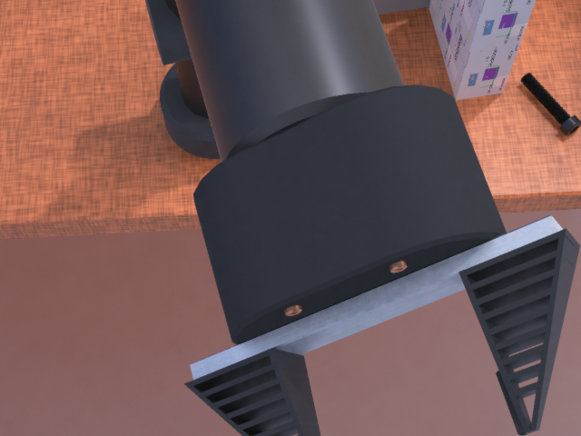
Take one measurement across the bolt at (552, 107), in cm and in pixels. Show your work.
Actual size ≈ 5.8 cm
Endpoints: (522, 77), (575, 130)
Apparent size = √((575 − 522)² + (130 − 77)²) = 75 px
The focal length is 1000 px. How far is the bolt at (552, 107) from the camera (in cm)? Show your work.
Distance from the camera = focal length × actual size ÷ apparent size = 1000 × 5.8 ÷ 75 = 77.3 cm
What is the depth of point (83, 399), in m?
1.285
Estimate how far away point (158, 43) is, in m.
0.614
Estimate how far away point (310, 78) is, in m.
0.297
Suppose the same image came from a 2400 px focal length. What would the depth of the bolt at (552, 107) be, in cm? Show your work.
Distance from the camera = focal length × actual size ÷ apparent size = 2400 × 5.8 ÷ 75 = 185.6 cm
